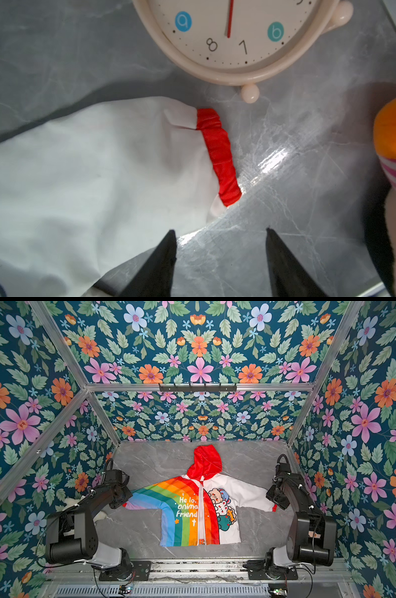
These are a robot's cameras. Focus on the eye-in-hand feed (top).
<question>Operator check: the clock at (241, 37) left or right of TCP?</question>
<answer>right</answer>
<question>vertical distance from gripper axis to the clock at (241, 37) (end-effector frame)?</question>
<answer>up: 10 cm</answer>
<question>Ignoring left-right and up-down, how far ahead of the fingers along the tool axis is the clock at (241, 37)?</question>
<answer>6 cm</answer>
